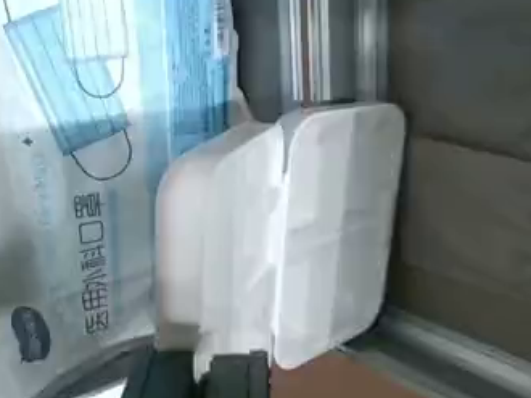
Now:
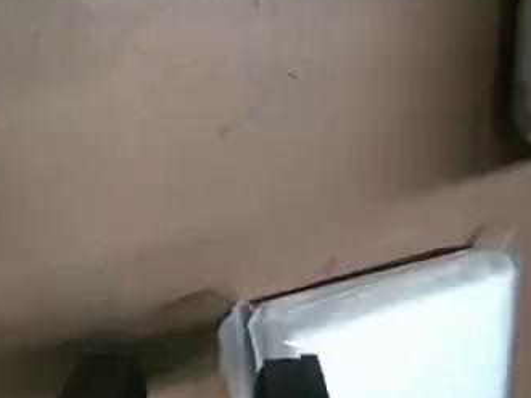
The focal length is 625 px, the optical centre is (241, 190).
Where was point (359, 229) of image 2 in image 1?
out of view
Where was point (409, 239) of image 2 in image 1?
out of view
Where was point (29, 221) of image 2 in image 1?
out of view
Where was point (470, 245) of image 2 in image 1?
out of view
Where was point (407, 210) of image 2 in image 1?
out of view
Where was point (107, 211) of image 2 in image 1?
out of view
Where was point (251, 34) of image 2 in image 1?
out of view
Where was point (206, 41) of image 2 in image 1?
out of view
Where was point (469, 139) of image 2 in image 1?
out of view
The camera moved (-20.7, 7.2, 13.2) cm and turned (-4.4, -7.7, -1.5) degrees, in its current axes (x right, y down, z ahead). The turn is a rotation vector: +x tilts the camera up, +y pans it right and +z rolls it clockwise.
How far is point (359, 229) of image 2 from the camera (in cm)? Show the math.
Same point in image 1: out of view, so can't triangulate
Depth by eye ≈ 20.5 cm
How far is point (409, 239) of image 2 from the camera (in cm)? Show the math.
Same point in image 1: out of view, so can't triangulate
Depth by eye ≈ 21.6 cm
